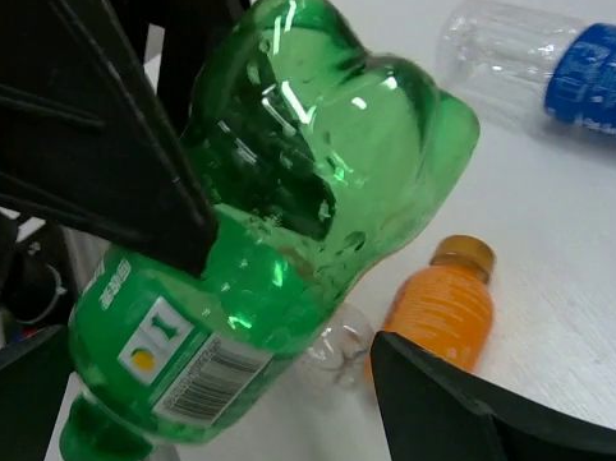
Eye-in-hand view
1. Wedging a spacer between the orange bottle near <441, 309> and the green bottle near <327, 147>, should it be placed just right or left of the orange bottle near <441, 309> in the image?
left
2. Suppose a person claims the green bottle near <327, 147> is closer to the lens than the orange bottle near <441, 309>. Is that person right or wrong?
right
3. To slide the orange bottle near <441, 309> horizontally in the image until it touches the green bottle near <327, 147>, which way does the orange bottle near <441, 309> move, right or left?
left
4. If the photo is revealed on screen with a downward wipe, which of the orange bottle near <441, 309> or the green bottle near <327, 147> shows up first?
the green bottle
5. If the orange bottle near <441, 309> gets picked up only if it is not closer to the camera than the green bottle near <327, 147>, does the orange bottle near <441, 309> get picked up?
yes
